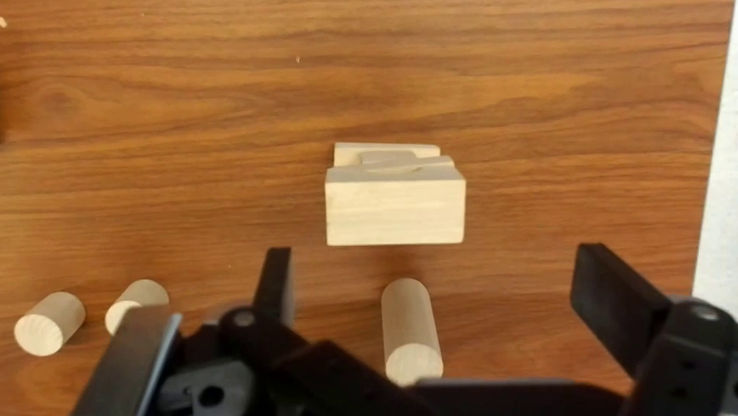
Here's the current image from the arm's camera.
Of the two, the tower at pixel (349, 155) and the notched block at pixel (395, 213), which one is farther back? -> the tower
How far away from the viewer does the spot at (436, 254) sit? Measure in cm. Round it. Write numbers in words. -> thirty-three centimetres
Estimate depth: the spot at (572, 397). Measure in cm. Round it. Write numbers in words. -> nine centimetres
